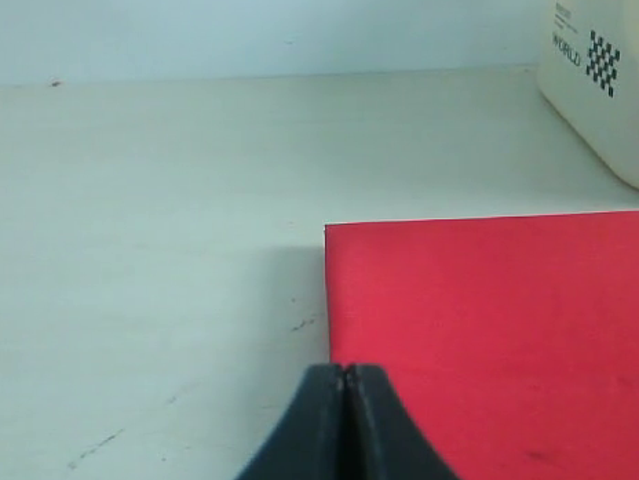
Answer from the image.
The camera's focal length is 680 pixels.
What's the depth of the spot at pixel 87,352 in this frame, in mm? Use a full sentence.
The spot at pixel 87,352 has a depth from the camera of 370mm.
In this picture, how far from the camera is the spot at pixel 106,50, in mm? Use a full sentence.
The spot at pixel 106,50 lies at roughly 639mm from the camera.
The spot at pixel 134,297 is how far from the camera, in mm? Use a full sentence.
Seen from the camera, the spot at pixel 134,297 lies at a depth of 405mm.
For my depth test, please say which of the spot at pixel 496,276 and the spot at pixel 609,207 is the farther object. Use a full sentence.
Between the spot at pixel 496,276 and the spot at pixel 609,207, the more distant from the lens is the spot at pixel 609,207.
At what distance from the camera does the spot at pixel 347,403 appear, in mm? Use a full sentence.
The depth of the spot at pixel 347,403 is 99mm.
Camera distance of the spot at pixel 406,124, in mm? Use a full sentence.
In this image, the depth of the spot at pixel 406,124 is roughly 569mm.
